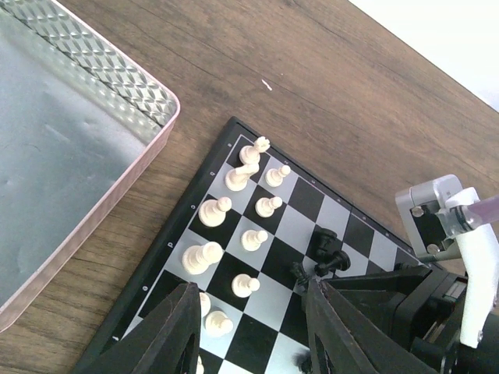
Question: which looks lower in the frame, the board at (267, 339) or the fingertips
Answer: The board at (267, 339)

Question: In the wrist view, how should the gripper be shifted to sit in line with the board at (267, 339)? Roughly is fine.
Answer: 1 cm right, then 12 cm down

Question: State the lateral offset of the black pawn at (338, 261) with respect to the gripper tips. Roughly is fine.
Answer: 7 cm right

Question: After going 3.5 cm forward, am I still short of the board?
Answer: Yep

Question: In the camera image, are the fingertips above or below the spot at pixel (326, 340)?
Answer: Above

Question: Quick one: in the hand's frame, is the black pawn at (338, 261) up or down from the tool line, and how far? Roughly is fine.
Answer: 9 cm down

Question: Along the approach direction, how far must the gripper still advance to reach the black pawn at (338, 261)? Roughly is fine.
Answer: 13 cm

